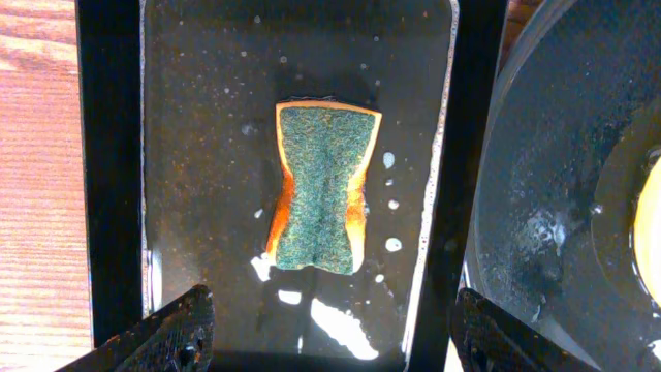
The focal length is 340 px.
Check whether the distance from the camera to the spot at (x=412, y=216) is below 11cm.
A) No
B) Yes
A) No
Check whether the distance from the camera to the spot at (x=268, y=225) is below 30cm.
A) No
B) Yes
B) Yes
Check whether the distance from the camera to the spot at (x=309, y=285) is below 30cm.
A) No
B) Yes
B) Yes
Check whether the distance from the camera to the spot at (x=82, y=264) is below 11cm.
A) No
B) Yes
A) No
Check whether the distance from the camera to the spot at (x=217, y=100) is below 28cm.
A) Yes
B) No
A) Yes
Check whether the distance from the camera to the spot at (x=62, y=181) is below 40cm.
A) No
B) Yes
B) Yes
